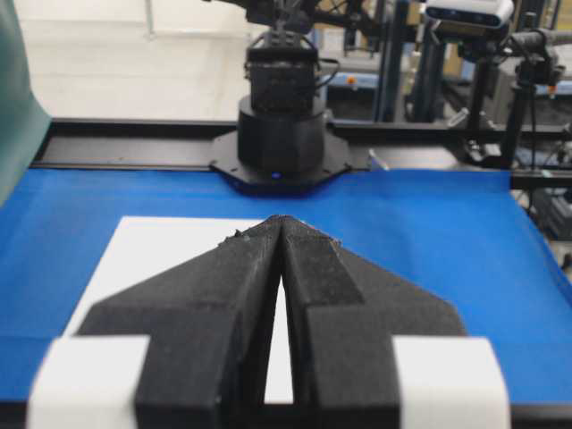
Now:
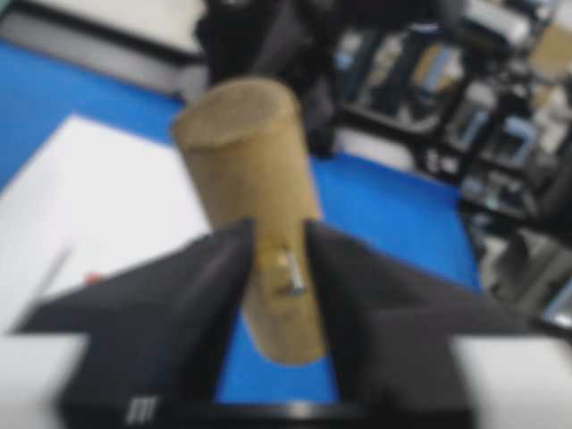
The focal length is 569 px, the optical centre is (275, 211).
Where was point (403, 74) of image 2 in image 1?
[432, 73]
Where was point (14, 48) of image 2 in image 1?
[63, 172]
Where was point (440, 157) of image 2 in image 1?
[482, 145]
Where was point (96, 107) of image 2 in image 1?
[145, 202]
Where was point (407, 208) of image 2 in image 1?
[462, 204]
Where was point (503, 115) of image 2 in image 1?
[530, 86]
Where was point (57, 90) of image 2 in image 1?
[108, 197]
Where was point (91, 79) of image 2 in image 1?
[135, 177]
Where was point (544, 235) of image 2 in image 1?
out of view
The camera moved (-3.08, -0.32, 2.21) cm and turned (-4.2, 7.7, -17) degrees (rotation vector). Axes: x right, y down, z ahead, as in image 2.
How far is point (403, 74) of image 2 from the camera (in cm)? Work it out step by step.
Match in image 1: (432, 73)
Lens distortion: small
With the camera's turn undone = (432, 73) rotated by (4.2, -7.7, 17) degrees = (394, 74)
Parallax in x = 394 − 403 = -9 px, too small to triangulate
Depth by eye ≈ 209.1 cm
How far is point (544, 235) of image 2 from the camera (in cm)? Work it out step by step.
Match in image 1: out of view, so can't triangulate
Depth by eye ≈ 87.0 cm
